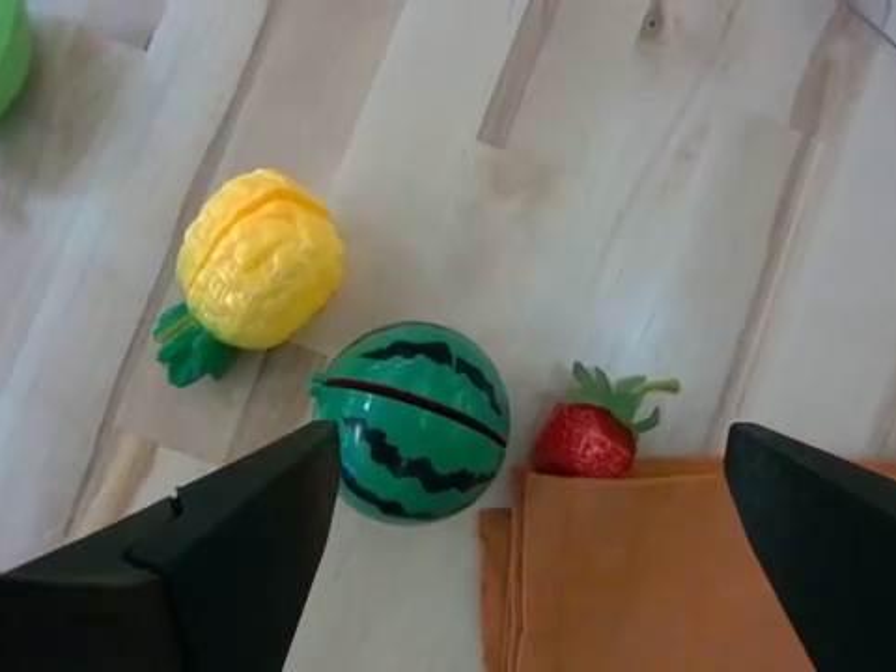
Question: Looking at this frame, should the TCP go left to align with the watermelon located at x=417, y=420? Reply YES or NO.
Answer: YES

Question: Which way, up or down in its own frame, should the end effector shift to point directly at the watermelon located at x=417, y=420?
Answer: down

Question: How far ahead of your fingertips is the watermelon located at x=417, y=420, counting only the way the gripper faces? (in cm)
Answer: 5.4 cm

